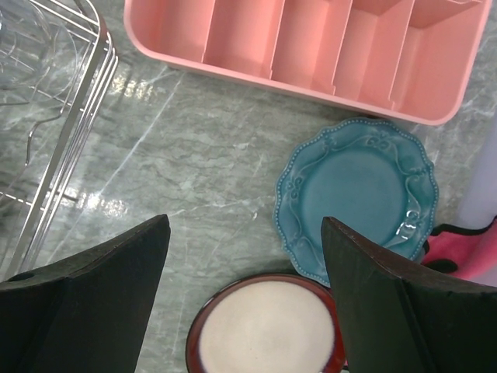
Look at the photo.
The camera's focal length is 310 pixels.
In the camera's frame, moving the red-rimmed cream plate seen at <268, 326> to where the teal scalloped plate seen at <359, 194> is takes 11 cm to the right, 17 cm up and 1 cm back.
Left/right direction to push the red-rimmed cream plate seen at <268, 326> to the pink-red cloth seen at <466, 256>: right.
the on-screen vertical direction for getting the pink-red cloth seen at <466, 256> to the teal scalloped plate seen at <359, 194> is up
